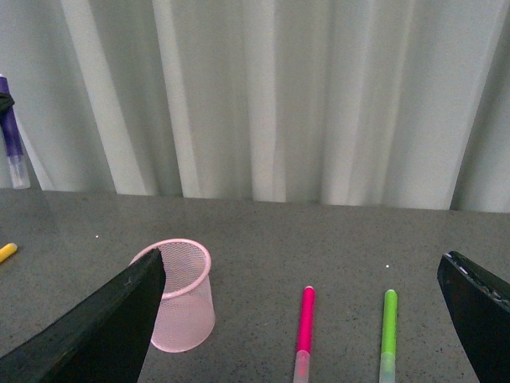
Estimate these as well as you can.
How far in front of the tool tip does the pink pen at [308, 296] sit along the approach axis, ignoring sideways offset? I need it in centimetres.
Roughly 23 cm.
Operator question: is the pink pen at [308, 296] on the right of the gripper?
Yes
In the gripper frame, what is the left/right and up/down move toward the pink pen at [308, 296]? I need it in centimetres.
Move 4 cm to the right and 27 cm down.
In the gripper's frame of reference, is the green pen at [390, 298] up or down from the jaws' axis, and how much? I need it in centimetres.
It's 27 cm down.
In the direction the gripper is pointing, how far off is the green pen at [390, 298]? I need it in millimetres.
Around 222 mm to go.
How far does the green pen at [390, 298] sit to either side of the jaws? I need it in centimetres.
My estimate is 15 cm to the right.
